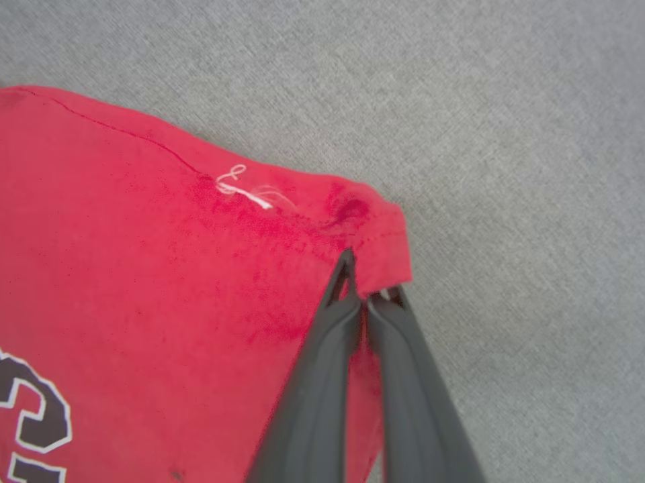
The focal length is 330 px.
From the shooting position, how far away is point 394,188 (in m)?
0.172

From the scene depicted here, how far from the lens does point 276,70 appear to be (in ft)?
0.566

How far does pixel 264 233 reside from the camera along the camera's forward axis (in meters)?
0.167

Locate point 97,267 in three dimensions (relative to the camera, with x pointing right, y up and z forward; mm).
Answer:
(-109, -12, 170)

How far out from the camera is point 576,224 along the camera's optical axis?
0.583ft

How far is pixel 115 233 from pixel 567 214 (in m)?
0.243

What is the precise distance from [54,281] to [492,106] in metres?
0.241

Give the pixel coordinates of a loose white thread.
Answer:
(232,190)

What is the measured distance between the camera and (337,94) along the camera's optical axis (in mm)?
173

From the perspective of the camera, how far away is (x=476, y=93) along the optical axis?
0.579 feet

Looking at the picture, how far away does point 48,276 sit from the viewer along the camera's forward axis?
16.4 centimetres

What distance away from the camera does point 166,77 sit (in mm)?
172

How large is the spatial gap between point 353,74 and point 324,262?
102mm

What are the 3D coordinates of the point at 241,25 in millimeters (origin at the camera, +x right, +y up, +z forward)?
(-42, 111, 172)

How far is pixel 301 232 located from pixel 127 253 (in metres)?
0.086
